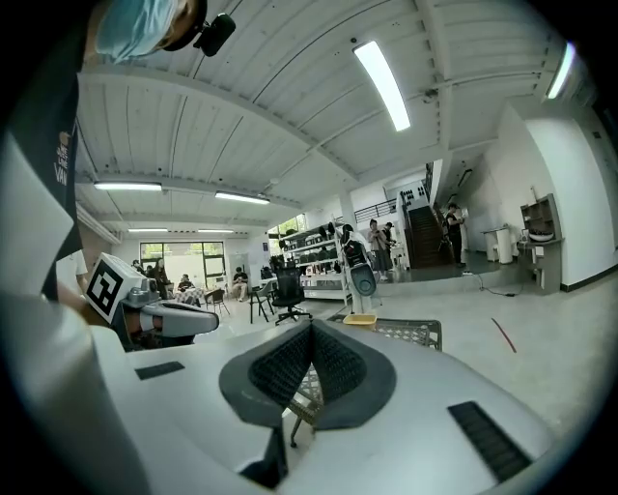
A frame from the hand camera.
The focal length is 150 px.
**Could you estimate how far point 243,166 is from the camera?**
231.9 centimetres

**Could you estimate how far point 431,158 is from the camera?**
215.6 centimetres

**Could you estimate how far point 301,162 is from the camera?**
253.7 centimetres

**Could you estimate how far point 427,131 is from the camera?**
172.8 centimetres

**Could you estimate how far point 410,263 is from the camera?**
413.7 centimetres

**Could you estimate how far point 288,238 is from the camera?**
413.0 centimetres

